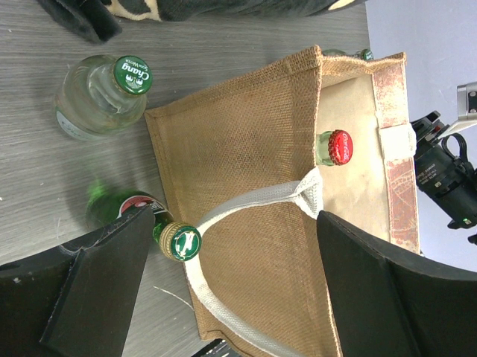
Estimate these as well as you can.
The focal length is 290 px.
Horizontal alignment with the green cap at [133, 74] requires moving which way, left or right?
A. right
B. left
Answer: B. left
How far forward of the tool tip is the red-capped bottle at [333, 144], along the tool axis?
A. 0.080 meters
B. 0.037 meters
C. 0.172 meters
Answer: A. 0.080 meters
Does the direction the gripper faces take it within 0.03 meters of the green bottle at [179, 241]?
A. No
B. Yes
Answer: A. No
How far the fingers are from the beverage at [100, 98]?
A. 0.216 meters
B. 0.092 meters
C. 0.141 meters
D. 0.331 meters
Answer: C. 0.141 meters
Is the target, the red-capped bottle at [333, 144], left or right of where the fingers are?
A. left
B. right
Answer: B. right
Please report the distance between the lens and the green cap at [133, 74].
A. 0.109 meters
B. 0.197 meters
Answer: B. 0.197 meters
gripper axis vs the canvas bag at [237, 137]: inside 0.03 meters?
A. No
B. Yes
Answer: A. No
Could you estimate how far the canvas bag is from the camera?
A. 0.028 meters
B. 0.060 meters
C. 0.127 meters
D. 0.270 meters
Answer: D. 0.270 meters
